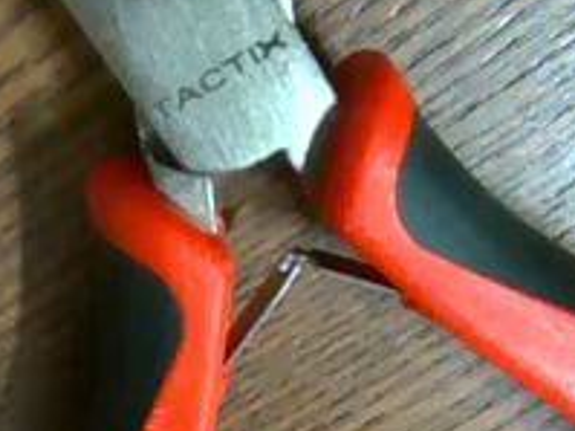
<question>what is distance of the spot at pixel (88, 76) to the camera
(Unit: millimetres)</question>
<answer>74 millimeters from the camera.</answer>
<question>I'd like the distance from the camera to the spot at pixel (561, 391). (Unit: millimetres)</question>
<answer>Close to 83 millimeters.</answer>
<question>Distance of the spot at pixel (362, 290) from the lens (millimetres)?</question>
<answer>Looks like 86 millimeters.</answer>
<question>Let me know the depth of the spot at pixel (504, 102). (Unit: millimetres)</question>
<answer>Looks like 81 millimeters.</answer>
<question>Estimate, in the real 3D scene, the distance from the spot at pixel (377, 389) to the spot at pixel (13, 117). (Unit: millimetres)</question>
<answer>About 42 millimeters, straight-line.</answer>
